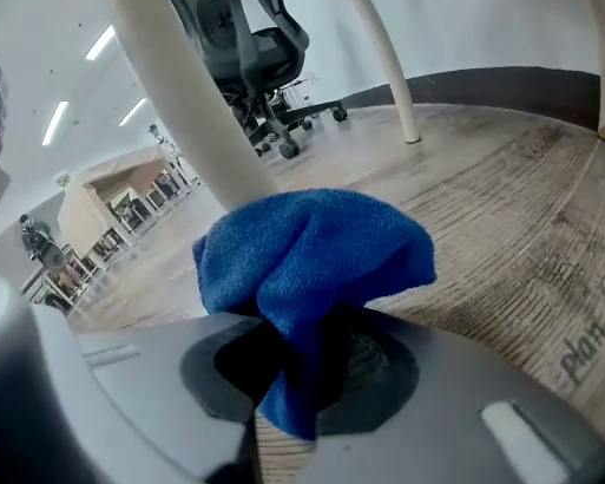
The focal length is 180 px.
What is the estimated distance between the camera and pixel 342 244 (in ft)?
0.25

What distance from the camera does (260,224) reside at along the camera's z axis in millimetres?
89

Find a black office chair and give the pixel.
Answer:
(247,25)

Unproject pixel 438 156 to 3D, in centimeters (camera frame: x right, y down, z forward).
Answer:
(18.9, -11.3, 19.2)

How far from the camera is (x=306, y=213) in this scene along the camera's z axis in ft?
0.27

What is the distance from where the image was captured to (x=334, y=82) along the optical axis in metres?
0.89

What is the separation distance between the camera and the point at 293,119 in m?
0.72

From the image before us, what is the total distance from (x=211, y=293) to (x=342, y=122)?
835mm

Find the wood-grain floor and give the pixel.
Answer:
(518, 226)

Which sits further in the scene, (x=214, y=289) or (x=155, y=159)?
(x=155, y=159)

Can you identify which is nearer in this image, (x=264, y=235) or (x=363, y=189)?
(x=264, y=235)

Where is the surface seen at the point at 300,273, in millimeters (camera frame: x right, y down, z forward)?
(-1, 13, 77)

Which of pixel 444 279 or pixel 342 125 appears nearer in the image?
pixel 444 279

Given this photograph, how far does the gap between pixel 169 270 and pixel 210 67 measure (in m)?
0.63

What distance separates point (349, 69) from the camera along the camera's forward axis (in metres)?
0.64

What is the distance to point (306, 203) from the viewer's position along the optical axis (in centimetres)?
8.3

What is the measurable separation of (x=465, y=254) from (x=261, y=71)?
69.6 centimetres

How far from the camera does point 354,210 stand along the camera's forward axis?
80 mm
